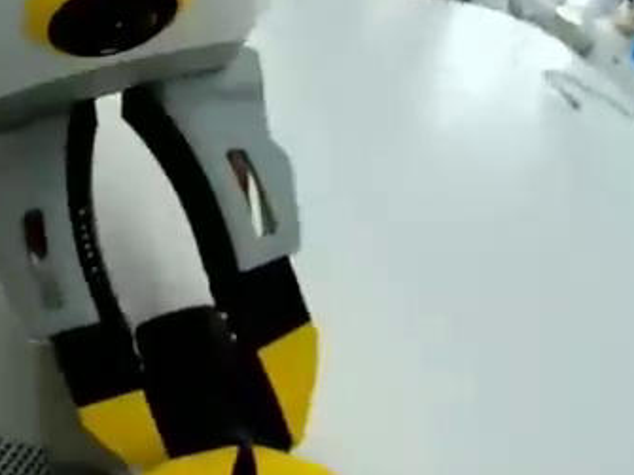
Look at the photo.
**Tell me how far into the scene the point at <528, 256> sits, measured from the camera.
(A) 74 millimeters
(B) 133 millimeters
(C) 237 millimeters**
C

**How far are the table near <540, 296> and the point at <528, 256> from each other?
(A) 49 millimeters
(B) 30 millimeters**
B

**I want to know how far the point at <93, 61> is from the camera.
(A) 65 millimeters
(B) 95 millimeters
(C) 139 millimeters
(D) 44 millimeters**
A

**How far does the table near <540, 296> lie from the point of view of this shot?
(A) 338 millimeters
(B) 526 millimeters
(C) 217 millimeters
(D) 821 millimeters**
C

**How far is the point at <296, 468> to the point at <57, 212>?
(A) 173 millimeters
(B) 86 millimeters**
B

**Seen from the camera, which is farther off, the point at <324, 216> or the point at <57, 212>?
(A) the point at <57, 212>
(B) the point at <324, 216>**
B

